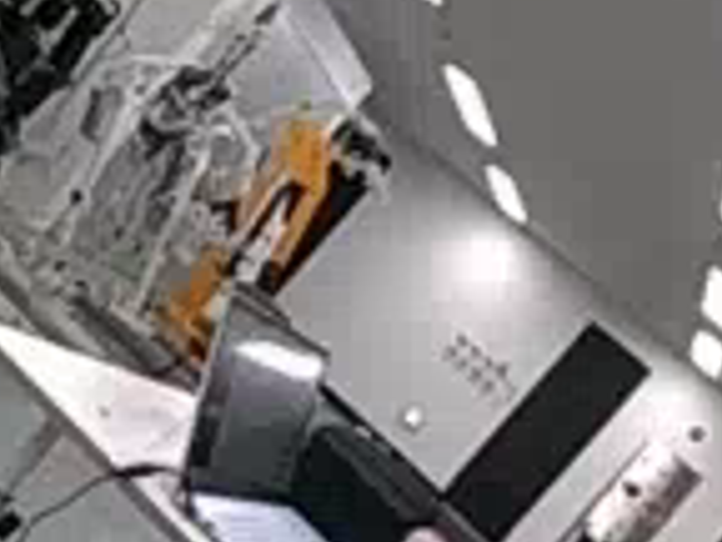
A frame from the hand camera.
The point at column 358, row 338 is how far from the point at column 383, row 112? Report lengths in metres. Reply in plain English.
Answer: The actual distance between the point at column 383, row 112 and the point at column 358, row 338 is close to 1.79 m.
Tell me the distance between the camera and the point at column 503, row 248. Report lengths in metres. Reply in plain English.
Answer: Judging by eye, the point at column 503, row 248 is 8.34 m from the camera.
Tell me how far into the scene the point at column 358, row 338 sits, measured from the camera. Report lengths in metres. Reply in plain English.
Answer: From where the picture was taken, the point at column 358, row 338 is about 8.23 m away.
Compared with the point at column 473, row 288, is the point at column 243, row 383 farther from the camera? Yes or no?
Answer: No.
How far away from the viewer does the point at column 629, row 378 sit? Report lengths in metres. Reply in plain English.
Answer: The range from the camera to the point at column 629, row 378 is 8.37 m.
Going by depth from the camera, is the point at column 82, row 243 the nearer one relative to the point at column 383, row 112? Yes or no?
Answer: Yes.
